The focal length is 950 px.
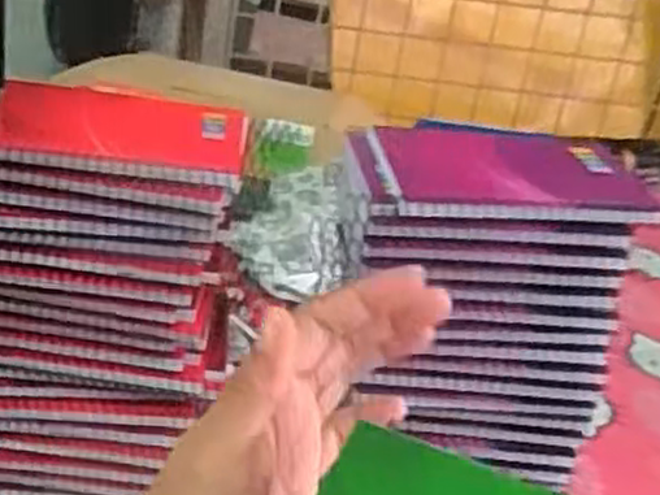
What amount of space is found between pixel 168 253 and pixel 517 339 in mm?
185

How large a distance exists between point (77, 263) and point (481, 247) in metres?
0.201

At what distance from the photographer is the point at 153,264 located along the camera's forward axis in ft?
1.548

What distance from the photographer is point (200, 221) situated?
45.6 centimetres

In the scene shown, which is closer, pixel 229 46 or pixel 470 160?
pixel 470 160

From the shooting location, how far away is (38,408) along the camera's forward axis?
1.697 ft

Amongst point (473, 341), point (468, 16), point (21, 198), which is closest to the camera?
point (21, 198)

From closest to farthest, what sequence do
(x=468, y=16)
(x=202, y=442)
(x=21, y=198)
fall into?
(x=202, y=442) → (x=21, y=198) → (x=468, y=16)

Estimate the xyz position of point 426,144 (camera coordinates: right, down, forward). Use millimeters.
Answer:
(51, -55, 519)

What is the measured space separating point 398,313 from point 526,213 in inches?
5.66

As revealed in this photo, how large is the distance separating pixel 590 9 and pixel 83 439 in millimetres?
928

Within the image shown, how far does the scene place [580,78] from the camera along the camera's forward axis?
4.257ft

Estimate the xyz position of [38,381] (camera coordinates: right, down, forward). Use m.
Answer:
(-0.161, 0.075, 0.511)

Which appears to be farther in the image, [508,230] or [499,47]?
[499,47]

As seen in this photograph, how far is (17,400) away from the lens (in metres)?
0.514

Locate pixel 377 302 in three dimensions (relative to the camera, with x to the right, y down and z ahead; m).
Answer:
(0.016, 0.020, 0.350)

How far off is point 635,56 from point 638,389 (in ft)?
1.875

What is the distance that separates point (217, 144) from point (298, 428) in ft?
0.609

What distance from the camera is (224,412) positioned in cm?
30.0

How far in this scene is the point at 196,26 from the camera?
4.031 ft

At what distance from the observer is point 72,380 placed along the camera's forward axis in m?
0.511

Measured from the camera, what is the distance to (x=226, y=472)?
0.299m

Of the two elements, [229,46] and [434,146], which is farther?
[229,46]
